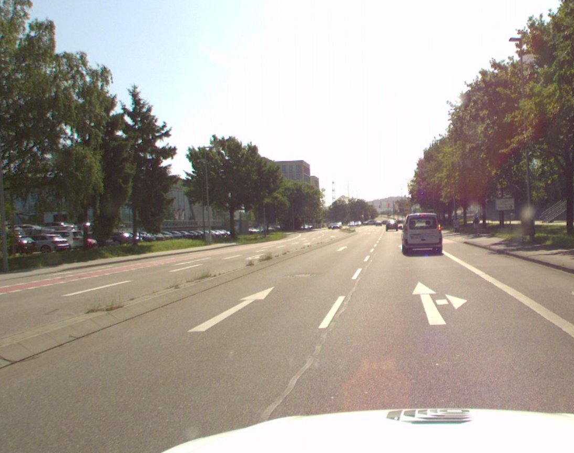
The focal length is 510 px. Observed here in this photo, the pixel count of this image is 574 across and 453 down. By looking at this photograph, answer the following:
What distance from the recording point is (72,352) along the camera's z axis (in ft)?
23.6

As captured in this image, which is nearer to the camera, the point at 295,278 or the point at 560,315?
the point at 560,315

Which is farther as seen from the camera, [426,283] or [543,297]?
[426,283]

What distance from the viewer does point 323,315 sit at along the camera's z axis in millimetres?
8311

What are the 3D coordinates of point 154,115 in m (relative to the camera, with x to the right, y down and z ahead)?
(-10.43, -9.36, 47.77)

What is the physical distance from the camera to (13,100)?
30.6 meters

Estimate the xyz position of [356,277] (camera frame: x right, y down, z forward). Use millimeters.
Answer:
(1928, 1341, 13537)

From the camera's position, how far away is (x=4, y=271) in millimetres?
28756

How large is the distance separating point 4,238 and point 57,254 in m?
2.89

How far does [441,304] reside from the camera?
333 inches

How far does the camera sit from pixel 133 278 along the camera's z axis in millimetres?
18387

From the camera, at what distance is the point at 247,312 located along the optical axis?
9.20m

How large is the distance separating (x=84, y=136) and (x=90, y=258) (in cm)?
745

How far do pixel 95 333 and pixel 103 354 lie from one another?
1542 millimetres

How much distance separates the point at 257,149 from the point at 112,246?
30.3 meters

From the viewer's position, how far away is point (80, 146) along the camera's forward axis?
3468cm

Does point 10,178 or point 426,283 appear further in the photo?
point 10,178

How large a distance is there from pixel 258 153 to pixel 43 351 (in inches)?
2735

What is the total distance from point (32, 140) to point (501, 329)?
29.1m

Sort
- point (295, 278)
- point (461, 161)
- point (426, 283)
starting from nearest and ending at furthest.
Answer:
point (426, 283) → point (295, 278) → point (461, 161)

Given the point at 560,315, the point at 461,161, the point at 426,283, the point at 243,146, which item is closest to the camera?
the point at 560,315

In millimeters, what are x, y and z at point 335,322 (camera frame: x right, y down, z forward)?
(780, 1402, 7650)

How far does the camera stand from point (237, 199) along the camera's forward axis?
7292 centimetres
